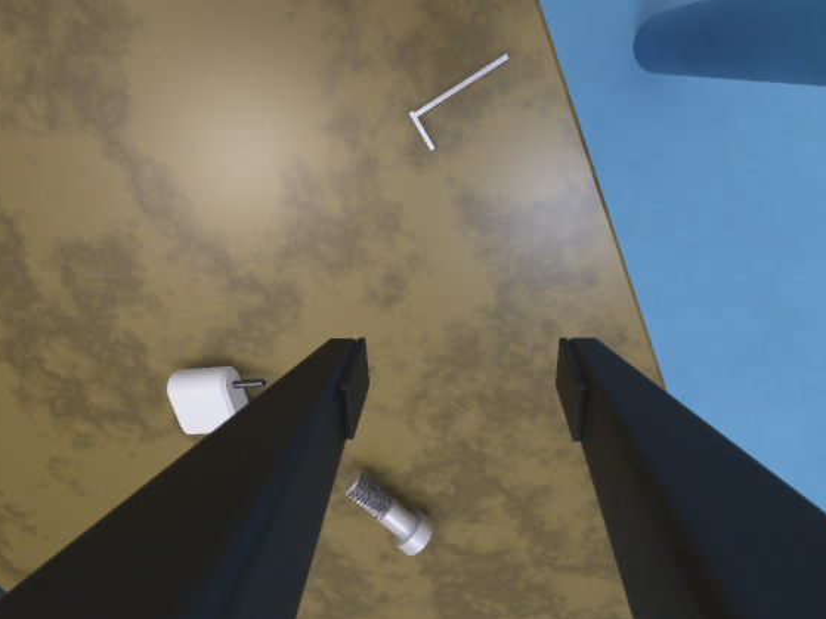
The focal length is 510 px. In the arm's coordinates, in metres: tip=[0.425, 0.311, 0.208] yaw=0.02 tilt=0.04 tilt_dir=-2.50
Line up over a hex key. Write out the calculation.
Hex key: at (451, 93)
Spot straight below the gripper: (471, 185)
Gap right in the picture ≈ -0.009 m
Gap up in the picture ≈ 0.041 m
Picture right, in the arm's axes = (cos(yaw), sin(yaw)) = (cos(0.02), sin(0.02)) = (1.000, 0.020)
Picture up, in the arm's axes = (-sin(yaw), cos(yaw)) = (-0.020, 1.000)
Move = gap right · picture right + gap up · picture up = -0.009 · (1.000, 0.020) + 0.041 · (-0.020, 1.000) = (-0.010, 0.041) m
Target = tip + move = (0.425, 0.311) + (-0.010, 0.041) = (0.415, 0.352) m
Distance to move = √((-0.010)² + 0.041²) = 0.042 m
Lined up before the move (within 0.02 m)? 0.042 ≥ 0.02, so no
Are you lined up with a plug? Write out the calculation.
Plug: at (207, 396)
Spot straight below the gripper: (471, 185)
Gap right in the picture ≈ -0.144 m
Gap up in the picture ≈ -0.109 m
Picture right, in the arm's axes = (cos(yaw), sin(yaw)) = (cos(0.02), sin(0.02)) = (1.000, 0.020)
Picture up, in the arm's axes = (-sin(yaw), cos(yaw)) = (-0.020, 1.000)
Move = gap right · picture right + gap up · picture up = -0.144 · (1.000, 0.020) + (-0.109) · (-0.020, 1.000) = (-0.142, -0.112) m
Target = tip + move = (0.425, 0.311) + (-0.142, -0.112) = (0.283, 0.199) m
Distance to move = √((-0.142)² + (-0.112)²) = 0.181 m
Lined up (within 0.02 m)? 0.181 ≥ 0.02, so no
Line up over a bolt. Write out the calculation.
Bolt: at (390, 513)
Spot straight below the gripper: (471, 185)
Gap right in the picture ≈ -0.048 m
Gap up in the picture ≈ -0.194 m
Picture right, in the arm's axes = (cos(yaw), sin(yaw)) = (cos(0.02), sin(0.02)) = (1.000, 0.020)
Picture up, in the arm's axes = (-sin(yaw), cos(yaw)) = (-0.020, 1.000)
Move = gap right · picture right + gap up · picture up = -0.048 · (1.000, 0.020) + (-0.194) · (-0.020, 1.000) = (-0.044, -0.195) m
Target = tip + move = (0.425, 0.311) + (-0.044, -0.195) = (0.381, 0.116) m
Distance to move = √((-0.044)² + (-0.195)²) = 0.200 m
Lined up before the move (within 0.02 m)? 0.200 ≥ 0.02, so no
